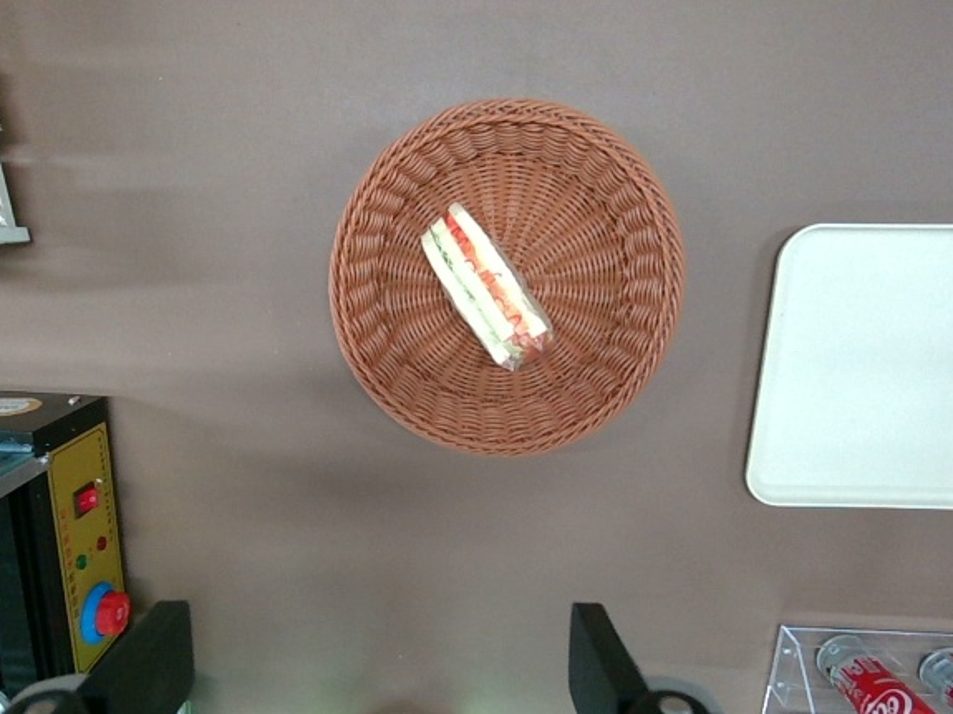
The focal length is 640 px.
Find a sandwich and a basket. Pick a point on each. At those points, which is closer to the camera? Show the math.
Sandwich: pixel (483, 287), depth ≈ 49.5 cm
Basket: pixel (396, 357), depth ≈ 59.3 cm
Comparison: 49.5 < 59.3
Closer: sandwich
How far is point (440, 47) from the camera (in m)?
0.537
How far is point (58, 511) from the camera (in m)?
0.560
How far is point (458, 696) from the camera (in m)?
0.716
